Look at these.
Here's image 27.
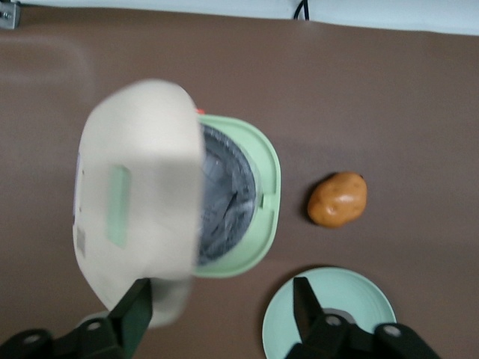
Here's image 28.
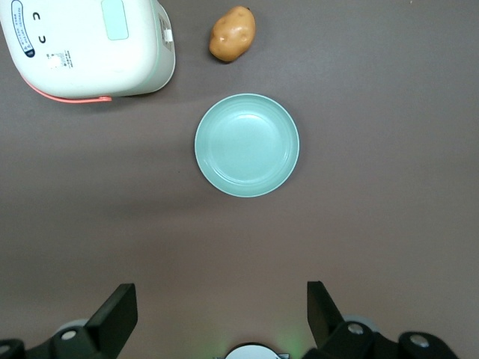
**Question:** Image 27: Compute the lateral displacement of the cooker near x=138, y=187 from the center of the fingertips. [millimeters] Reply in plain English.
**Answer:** 44 millimetres to the left, roughly.

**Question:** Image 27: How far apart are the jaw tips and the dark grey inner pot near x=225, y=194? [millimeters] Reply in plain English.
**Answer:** approx 128 millimetres

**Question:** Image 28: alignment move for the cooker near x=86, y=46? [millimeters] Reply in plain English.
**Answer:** 185 millimetres to the left and 192 millimetres up.

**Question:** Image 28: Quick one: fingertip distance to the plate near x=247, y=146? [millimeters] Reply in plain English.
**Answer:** Something like 424 millimetres.

